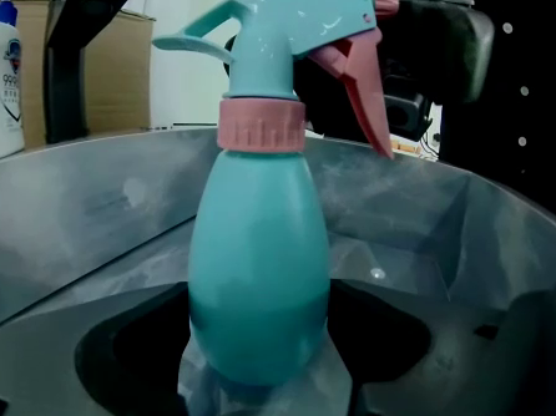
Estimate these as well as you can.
The overall length of the pink collar works out to 3.0 cm.
The true width of the pink collar is 1.8 cm.
